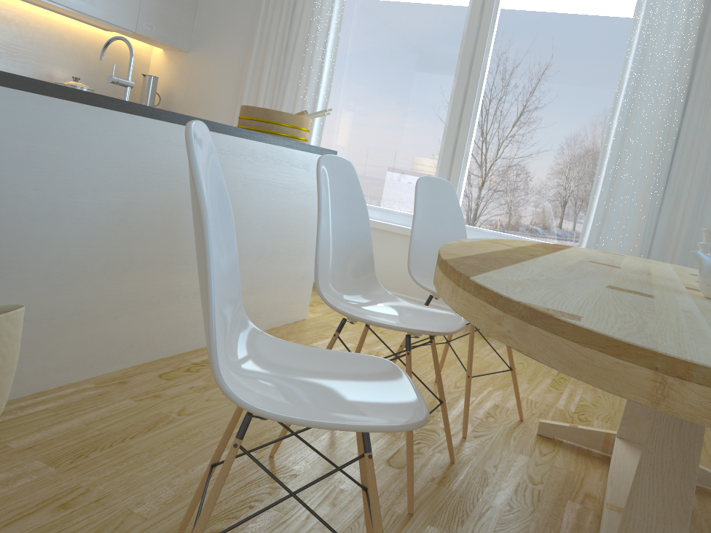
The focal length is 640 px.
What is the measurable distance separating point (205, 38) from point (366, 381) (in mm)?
4453

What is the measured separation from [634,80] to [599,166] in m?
0.54

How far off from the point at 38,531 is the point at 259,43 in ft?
13.3

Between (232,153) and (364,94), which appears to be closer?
(232,153)

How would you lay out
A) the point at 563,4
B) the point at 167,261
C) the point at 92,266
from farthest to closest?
the point at 563,4
the point at 167,261
the point at 92,266

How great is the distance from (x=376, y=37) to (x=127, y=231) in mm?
2938

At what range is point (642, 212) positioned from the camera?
372cm

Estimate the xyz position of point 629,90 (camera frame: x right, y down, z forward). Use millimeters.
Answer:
(1628, -1043, 3754)

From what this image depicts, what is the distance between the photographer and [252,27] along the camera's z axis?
487cm

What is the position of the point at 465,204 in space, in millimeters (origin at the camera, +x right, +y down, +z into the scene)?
(751, -419, 4365)

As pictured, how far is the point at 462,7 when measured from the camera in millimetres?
4289

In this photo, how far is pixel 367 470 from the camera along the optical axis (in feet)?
3.70

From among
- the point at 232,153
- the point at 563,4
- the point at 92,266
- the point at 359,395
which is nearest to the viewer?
the point at 359,395

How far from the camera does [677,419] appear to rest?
3.77ft

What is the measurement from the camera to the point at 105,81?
494cm

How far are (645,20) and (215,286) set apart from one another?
3.49 meters

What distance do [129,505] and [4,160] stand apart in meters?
0.97

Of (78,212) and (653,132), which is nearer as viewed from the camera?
(78,212)

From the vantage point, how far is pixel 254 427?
2.10m

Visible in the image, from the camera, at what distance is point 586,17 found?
3.97 meters

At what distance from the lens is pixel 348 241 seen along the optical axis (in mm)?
2082

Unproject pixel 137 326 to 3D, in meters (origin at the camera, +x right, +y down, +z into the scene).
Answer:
(-0.80, 0.22, 2.40)

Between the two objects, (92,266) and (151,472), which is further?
(92,266)
